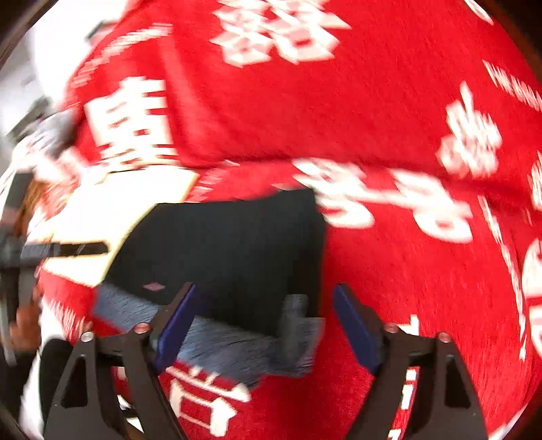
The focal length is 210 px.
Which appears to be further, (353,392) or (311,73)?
(311,73)

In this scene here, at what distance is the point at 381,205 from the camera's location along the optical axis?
0.29 meters

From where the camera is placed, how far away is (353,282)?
0.703ft

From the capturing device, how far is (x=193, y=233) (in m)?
0.25

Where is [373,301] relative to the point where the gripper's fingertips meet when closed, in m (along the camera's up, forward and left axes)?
(-0.041, 0.067, -0.113)

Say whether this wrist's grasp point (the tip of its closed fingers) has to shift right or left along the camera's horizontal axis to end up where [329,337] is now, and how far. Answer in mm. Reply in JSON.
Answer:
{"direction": "right", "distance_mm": 60}

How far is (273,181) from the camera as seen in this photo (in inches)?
15.02

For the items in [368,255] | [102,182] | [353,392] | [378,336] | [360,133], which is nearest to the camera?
[378,336]

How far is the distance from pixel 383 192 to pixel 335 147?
121mm

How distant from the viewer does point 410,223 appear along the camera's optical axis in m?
0.25

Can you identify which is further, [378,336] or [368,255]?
[368,255]

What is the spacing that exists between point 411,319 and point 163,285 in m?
0.27

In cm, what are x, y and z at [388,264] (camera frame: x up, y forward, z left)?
(-4.1, 22.0, -14.5)

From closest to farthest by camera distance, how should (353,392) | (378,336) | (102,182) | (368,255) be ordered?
(378,336) → (353,392) → (368,255) → (102,182)

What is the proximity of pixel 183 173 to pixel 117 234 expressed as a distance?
0.22 meters

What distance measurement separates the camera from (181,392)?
0.530ft

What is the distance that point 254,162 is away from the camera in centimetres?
44.2

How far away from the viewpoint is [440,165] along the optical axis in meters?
0.29

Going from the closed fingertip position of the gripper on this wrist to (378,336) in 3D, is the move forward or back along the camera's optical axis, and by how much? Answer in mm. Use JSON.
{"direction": "back", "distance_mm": 63}

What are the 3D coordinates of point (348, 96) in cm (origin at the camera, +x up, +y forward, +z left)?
(22.3, 27.7, -13.3)

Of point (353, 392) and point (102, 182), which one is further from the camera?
point (102, 182)

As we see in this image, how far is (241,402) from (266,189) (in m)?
0.33

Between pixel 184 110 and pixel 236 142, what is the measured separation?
0.525 feet

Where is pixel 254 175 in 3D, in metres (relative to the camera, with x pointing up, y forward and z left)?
(0.109, 0.407, 0.028)

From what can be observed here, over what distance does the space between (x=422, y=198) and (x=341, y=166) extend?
0.17 meters

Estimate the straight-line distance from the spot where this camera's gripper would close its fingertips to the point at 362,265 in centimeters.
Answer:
14.5

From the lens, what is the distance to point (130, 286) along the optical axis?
0.661 ft
